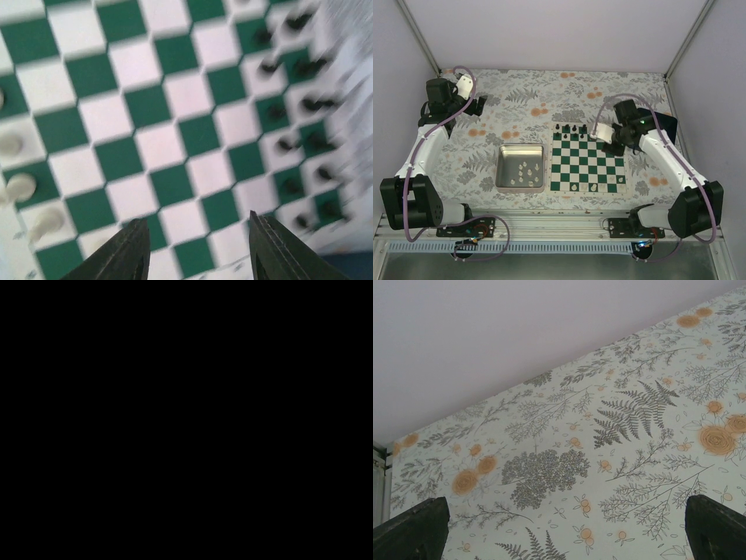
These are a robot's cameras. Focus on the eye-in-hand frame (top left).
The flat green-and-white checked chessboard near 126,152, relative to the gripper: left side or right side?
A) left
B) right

A) left

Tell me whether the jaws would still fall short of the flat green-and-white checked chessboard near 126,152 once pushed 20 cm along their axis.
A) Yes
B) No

B) No

